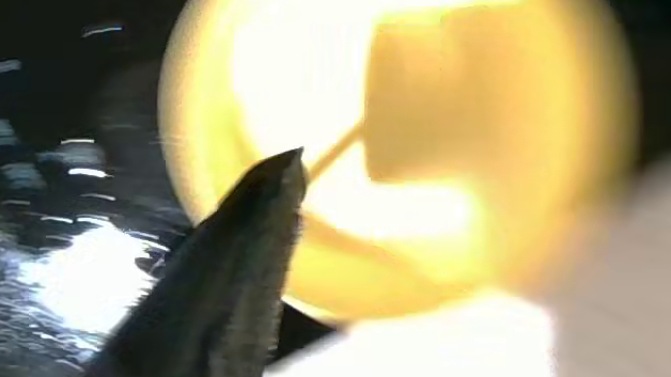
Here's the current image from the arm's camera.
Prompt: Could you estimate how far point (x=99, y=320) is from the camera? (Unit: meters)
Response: The z-distance from the camera to point (x=99, y=320) is 0.258 meters.

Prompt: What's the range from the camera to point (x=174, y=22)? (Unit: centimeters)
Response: From the lens, point (x=174, y=22) is about 24.6 centimeters away.

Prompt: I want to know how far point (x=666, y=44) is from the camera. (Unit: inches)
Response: From the viewpoint of this photo, point (x=666, y=44) is 9.9 inches away.

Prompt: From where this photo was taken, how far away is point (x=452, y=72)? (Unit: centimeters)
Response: Point (x=452, y=72) lies at roughly 24.3 centimeters from the camera.

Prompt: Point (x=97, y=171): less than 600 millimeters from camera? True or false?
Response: true

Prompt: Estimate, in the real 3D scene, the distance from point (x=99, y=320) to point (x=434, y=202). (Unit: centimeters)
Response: The real-world distance between point (x=99, y=320) and point (x=434, y=202) is approximately 12.5 centimeters.

